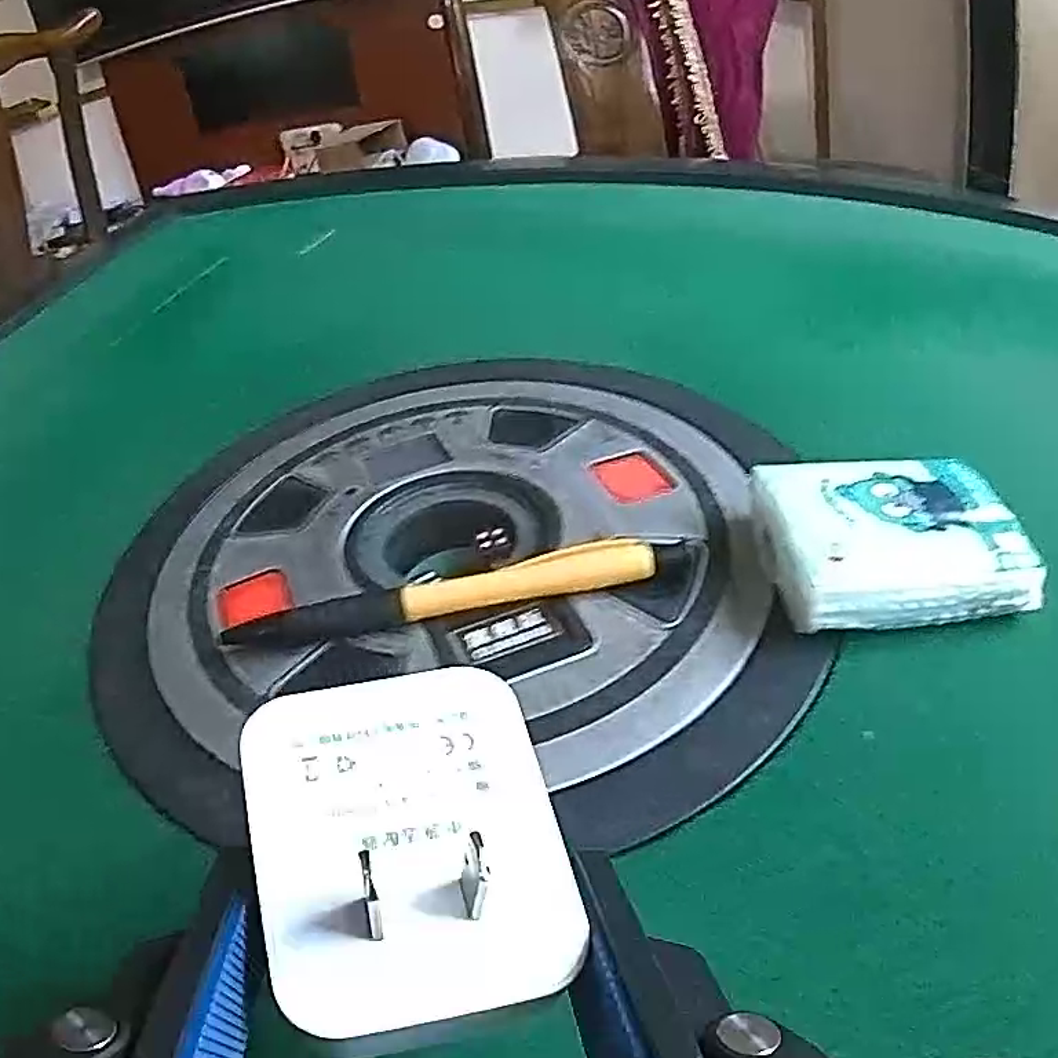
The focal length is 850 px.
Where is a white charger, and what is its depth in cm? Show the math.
Location: (407, 843)
Edges: (255, 880), (557, 825)
Span in pixels = √((557 − 255)² + (880 − 825)²) = 307 px
Physical span ≈ 4.0 cm
Distance = focal length × physical span / span in pixels = 850 × 4.0 / 307 = 11.1 cm
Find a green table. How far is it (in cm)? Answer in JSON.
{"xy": [903, 1009], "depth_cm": 13.5}
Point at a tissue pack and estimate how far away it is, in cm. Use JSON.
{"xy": [896, 543], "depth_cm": 19.3}
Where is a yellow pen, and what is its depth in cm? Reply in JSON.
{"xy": [489, 588], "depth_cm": 22.8}
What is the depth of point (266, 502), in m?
0.293
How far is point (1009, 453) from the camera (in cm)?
24.1
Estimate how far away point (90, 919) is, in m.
0.187
